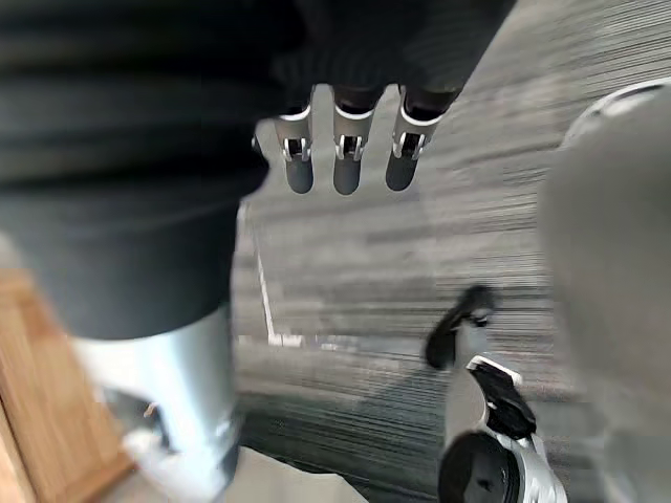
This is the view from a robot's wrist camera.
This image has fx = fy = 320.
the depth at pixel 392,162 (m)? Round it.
Its depth is about 0.16 m.

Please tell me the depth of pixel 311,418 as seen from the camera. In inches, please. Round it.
The depth is 31 in.

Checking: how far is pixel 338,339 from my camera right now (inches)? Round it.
Depth: 29 in.

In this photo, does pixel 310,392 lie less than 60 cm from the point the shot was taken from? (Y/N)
N.

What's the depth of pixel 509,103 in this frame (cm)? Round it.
Looks like 51 cm.

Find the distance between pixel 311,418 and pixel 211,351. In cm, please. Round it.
It comes to 80 cm.

